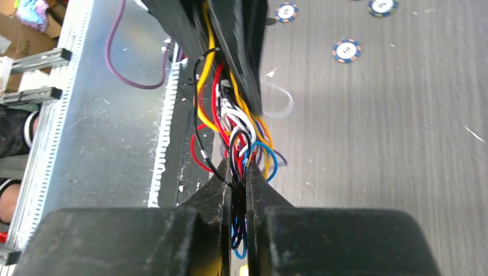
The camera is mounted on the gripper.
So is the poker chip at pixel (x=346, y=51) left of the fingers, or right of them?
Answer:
right
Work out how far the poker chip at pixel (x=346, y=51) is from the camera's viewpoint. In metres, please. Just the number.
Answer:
0.390
